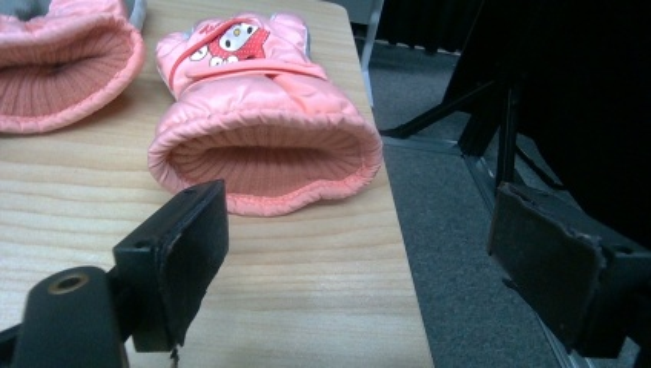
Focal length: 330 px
Determine whether the spot at pixel 562,155 or the spot at pixel 436,37 is closer to the camera.
The spot at pixel 562,155.
Estimate the distance that separates the spot at pixel 562,155 and the spot at pixel 286,243.
118.2 centimetres.
distance camera the spot at pixel 493,193
117.8 centimetres.
Estimate the real-world distance between the spot at pixel 436,37 and the spot at pixel 604,189.
151.4 centimetres.
How far is the spot at pixel 604,189 from me, looking through this camera?
90.9 centimetres.
what is distance of the spot at pixel 505,236 to the camera
8.6 centimetres.
Camera distance of the spot at pixel 286,243?
14.9 centimetres.
How far off is the spot at pixel 20,77 from whoever took this picture?
16.5 centimetres.
